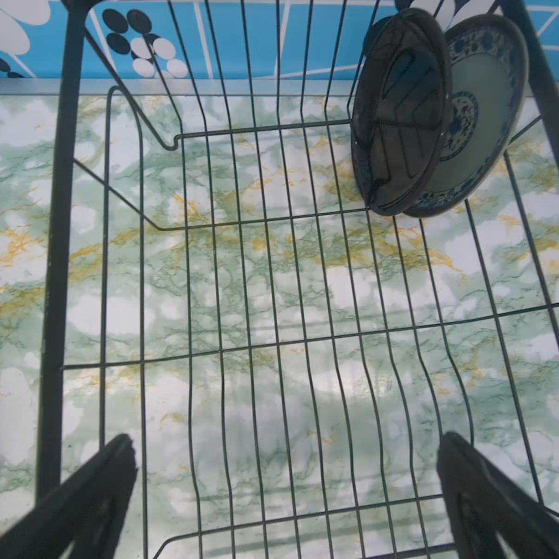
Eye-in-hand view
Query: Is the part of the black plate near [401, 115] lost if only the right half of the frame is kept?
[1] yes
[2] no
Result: [2] no
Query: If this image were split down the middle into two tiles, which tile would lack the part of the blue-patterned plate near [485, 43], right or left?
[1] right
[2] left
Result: [2] left
